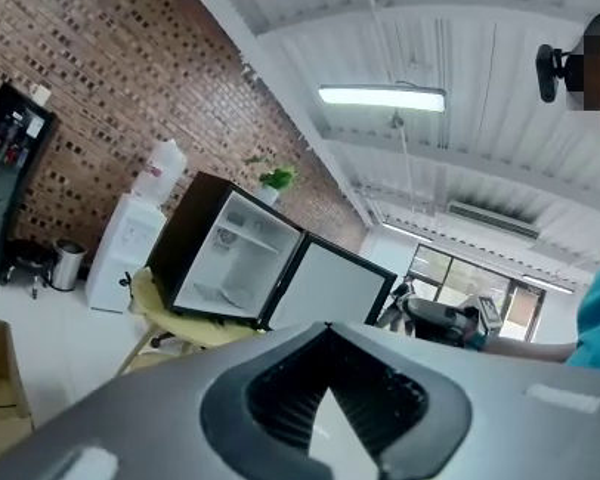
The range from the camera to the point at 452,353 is 69 millimetres.
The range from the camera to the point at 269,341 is 89 millimetres.
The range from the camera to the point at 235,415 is 51 millimetres.
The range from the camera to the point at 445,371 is 59 millimetres.
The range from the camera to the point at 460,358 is 64 millimetres.
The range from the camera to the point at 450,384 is 53 millimetres.
